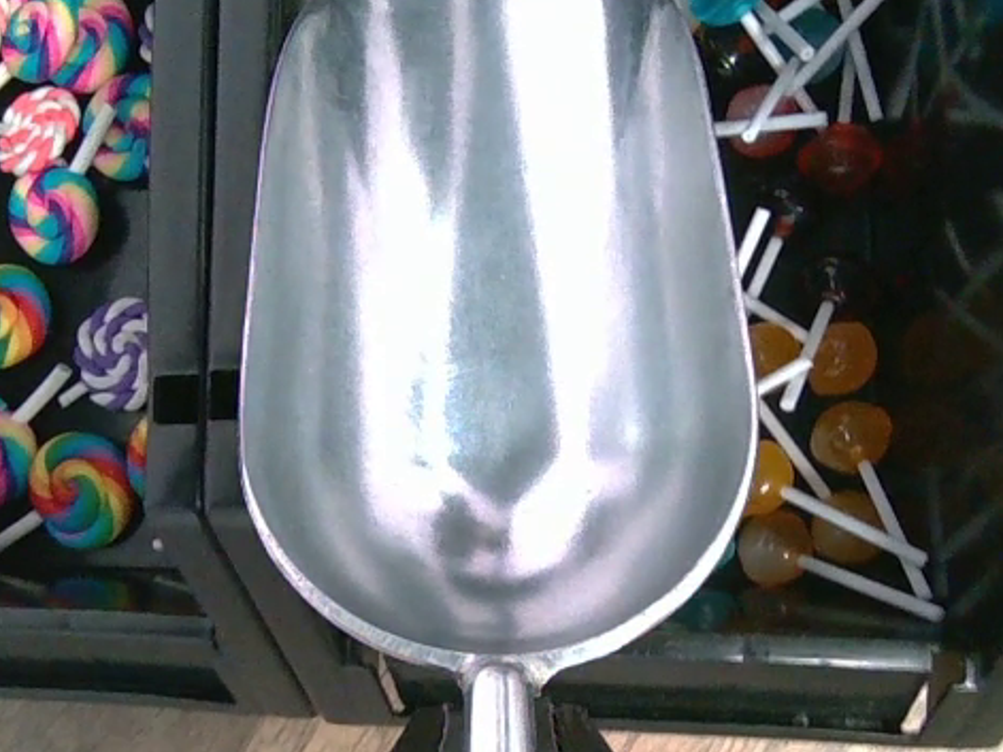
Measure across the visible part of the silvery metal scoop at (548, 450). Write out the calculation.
Physical size ≈ 5.6 cm
Opposite edges: (243, 467), (753, 439)
Size in the image = √((753 − 243)² + (467 − 439)²) = 511 px
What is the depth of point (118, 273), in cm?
20.5
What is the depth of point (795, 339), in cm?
16.9
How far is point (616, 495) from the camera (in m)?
0.098
